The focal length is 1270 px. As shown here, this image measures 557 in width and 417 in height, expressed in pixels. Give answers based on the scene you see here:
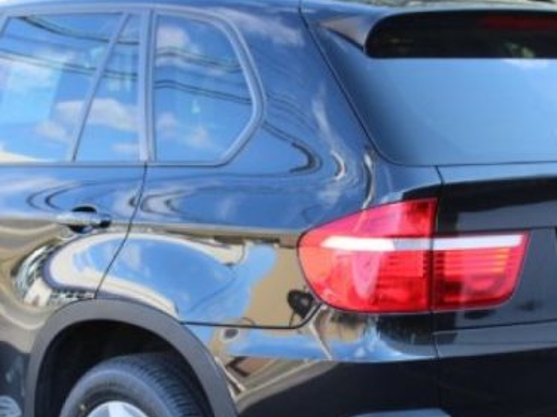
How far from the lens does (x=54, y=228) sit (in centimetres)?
387

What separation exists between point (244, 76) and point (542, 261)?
3.23 ft

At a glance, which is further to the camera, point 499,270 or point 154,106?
point 154,106

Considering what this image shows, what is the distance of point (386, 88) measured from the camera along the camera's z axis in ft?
11.2

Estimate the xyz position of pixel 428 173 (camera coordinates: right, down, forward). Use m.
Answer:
(0.37, -0.09, 3.21)

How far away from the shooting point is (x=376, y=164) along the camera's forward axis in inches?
127

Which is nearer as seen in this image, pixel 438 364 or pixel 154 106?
pixel 438 364

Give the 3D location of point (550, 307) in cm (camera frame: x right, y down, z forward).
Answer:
(70, 26, 330)

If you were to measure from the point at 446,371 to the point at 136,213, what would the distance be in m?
1.04

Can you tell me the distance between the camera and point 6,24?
14.7ft

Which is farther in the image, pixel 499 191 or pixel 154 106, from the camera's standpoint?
pixel 154 106

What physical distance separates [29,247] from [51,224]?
0.41 ft

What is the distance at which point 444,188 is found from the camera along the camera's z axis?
3.20 m

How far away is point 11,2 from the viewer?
4.57 metres

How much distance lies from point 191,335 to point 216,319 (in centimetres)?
10

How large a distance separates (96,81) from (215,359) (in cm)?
116

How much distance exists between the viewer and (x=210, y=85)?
373 centimetres

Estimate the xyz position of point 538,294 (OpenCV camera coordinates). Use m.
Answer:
(0.66, 0.22, 3.29)

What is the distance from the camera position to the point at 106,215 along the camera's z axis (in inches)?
147

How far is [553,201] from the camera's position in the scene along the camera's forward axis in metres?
3.33

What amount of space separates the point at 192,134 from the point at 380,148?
0.67 metres
